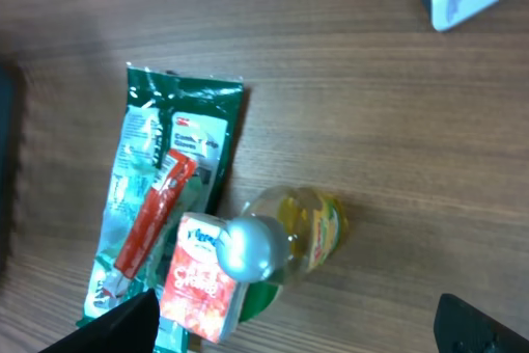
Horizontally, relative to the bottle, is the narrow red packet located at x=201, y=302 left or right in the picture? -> Left.
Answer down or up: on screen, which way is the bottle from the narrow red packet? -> Up.
